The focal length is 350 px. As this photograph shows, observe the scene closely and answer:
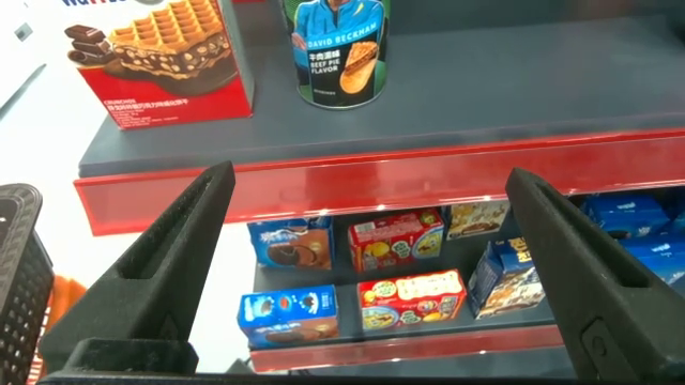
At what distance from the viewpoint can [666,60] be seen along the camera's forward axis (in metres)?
0.27

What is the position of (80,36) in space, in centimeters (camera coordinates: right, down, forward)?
(-14.0, -8.8, 18.7)

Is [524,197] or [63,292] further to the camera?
[63,292]

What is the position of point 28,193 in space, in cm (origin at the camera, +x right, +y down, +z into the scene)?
(-25.8, -0.5, 28.6)

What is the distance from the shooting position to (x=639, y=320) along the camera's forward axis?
0.07 metres

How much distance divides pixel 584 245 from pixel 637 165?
0.637 ft

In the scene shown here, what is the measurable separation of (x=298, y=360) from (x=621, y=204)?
21.45 inches

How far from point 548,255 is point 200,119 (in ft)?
0.72

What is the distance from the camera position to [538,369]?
559 mm

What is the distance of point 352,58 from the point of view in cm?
21.6

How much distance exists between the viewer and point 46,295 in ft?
0.97

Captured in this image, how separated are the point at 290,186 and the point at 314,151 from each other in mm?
27

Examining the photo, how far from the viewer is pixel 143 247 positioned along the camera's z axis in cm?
8.5

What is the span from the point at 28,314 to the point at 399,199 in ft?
0.98

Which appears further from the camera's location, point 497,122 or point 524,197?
point 497,122

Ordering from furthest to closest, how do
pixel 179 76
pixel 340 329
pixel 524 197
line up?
1. pixel 340 329
2. pixel 179 76
3. pixel 524 197

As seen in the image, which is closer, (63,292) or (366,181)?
(366,181)

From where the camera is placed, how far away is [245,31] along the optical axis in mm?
311

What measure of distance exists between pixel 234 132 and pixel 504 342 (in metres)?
0.53

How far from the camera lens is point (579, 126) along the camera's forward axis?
0.22m

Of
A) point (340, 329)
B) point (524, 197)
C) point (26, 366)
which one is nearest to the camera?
point (524, 197)

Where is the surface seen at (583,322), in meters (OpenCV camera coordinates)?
(0.059, 0.030, 0.083)

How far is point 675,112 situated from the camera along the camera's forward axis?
226 mm
